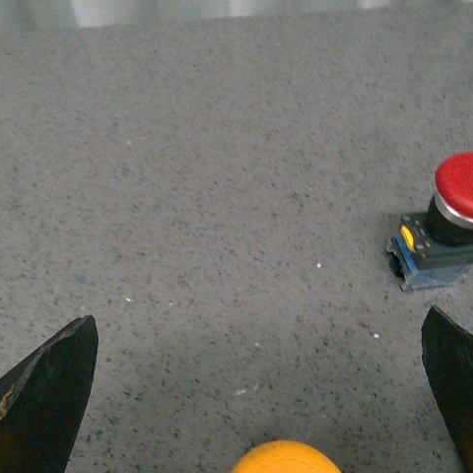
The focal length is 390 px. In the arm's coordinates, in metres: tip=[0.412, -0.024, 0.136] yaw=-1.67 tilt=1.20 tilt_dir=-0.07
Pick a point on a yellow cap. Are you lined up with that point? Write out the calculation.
Yellow cap: pixel (286, 459)
Spot straight below the gripper: (244, 424)
Offset right in the image ~ 0.010 m
Offset up in the image ~ -0.027 m
Image right, in the arm's axes = (cos(yaw), sin(yaw)) = (cos(-1.67), sin(-1.67)) = (-0.099, -0.995)
Image up, in the arm's axes = (-sin(yaw), cos(yaw)) = (0.995, -0.099)
Move = offset right * image right + offset up * image up = 0.010 * (-0.099, -0.995) + (-0.027) * (0.995, -0.099) = (-0.028, -0.007) m
Goal = tip + move = (0.412, -0.024) + (-0.028, -0.007) = (0.384, -0.031) m
Length of the move = sqrt((-0.028)**2 + (-0.007)**2) = 0.029 m
Lined up (within 0.02 m)? 0.029 >= 0.02, so no
